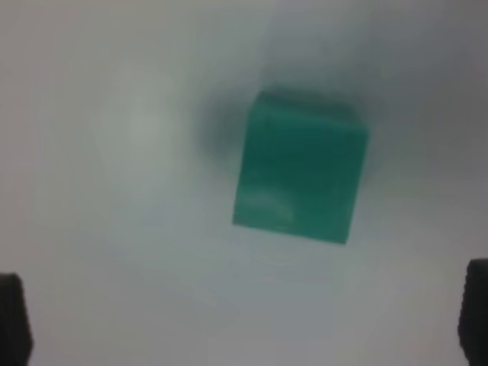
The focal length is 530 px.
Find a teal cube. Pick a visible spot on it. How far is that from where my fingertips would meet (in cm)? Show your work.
Where the fingertips would meet: at (233, 290), depth ≈ 12.0 cm
Teal cube: at (306, 140), depth ≈ 16.9 cm
Ahead = object depth - fingertip depth = 16.9 - 12.0 = 4.9 cm
Right of the fingertips ≈ 2.4 cm
Down from the fingertips ≈ -3.6 cm
Total distance = sqrt(ahead^2 + right^2 + down^2) = sqrt(4.9^2 + 2.4^2 + (-3.6)^2) = 6.5 cm
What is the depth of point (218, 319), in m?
0.219
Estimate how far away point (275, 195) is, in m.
0.174
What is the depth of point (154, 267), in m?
0.217
